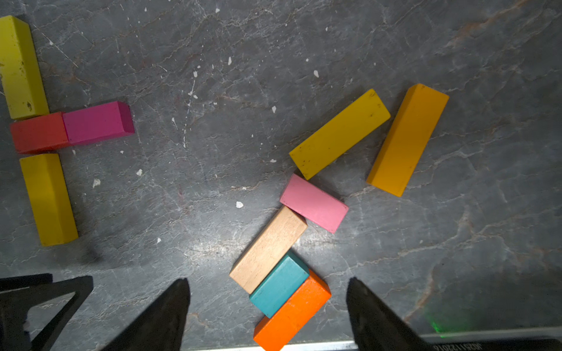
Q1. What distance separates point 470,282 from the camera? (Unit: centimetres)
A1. 20.0 centimetres.

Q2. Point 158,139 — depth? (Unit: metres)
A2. 0.206 metres.

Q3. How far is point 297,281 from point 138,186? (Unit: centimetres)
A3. 19.1 centimetres.

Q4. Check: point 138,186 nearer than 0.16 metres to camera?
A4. No.

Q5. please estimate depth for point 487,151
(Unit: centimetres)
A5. 18.8 centimetres.

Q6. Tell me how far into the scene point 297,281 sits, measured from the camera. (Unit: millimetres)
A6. 197 millimetres.

